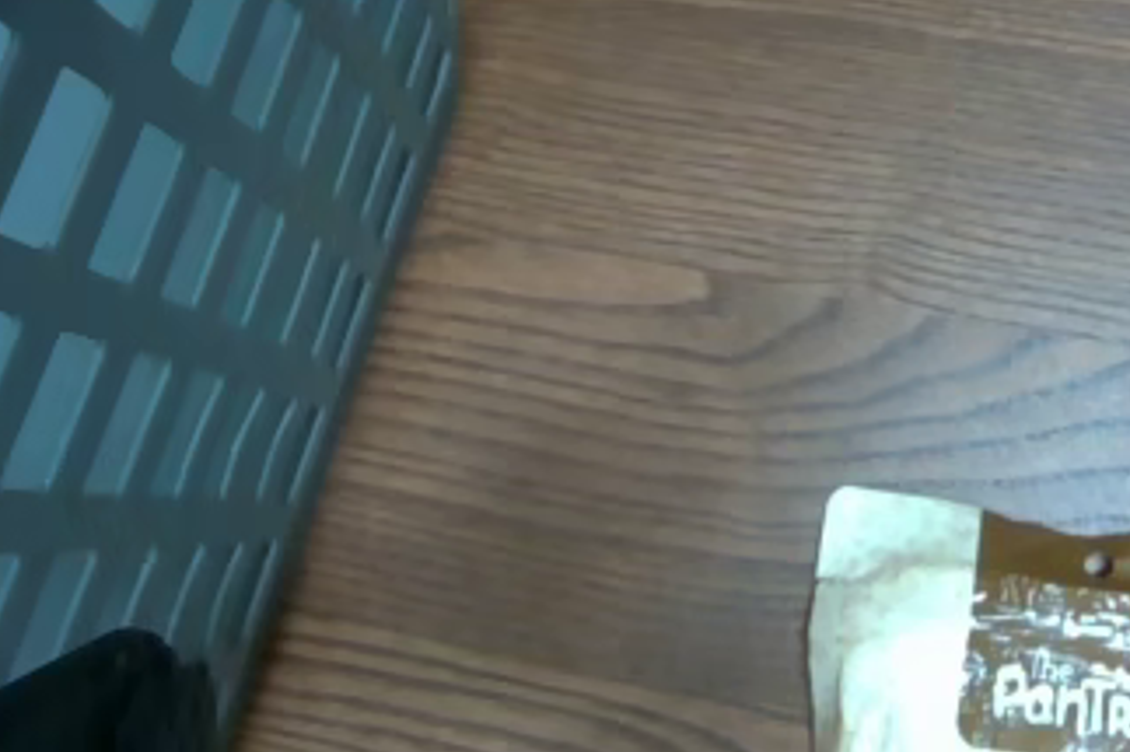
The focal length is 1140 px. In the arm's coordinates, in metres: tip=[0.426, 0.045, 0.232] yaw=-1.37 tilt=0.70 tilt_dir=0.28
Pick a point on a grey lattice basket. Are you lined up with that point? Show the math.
Grey lattice basket: pixel (36, 12)
Spot straight below the gripper: (781, 619)
Error right in the picture ≈ -0.103 m
Error up in the picture ≈ 0.088 m
Picture right, in the arm's axes = (cos(yaw), sin(yaw)) = (cos(-1.37), sin(-1.37)) = (0.199, -0.980)
Picture up, in the arm's axes = (-sin(yaw), cos(yaw)) = (0.980, 0.199)
Move = error right × picture right + error up × picture up = -0.103 × (0.199, -0.980) + 0.088 × (0.980, 0.199) = (0.066, 0.118) m
Target = tip + move = (0.426, 0.045) + (0.066, 0.118) = (0.492, 0.163) m
Distance to move = √(0.066² + 0.118²) = 0.135 m
Lined up (within 0.02 m)? 0.135 ≥ 0.02, so no
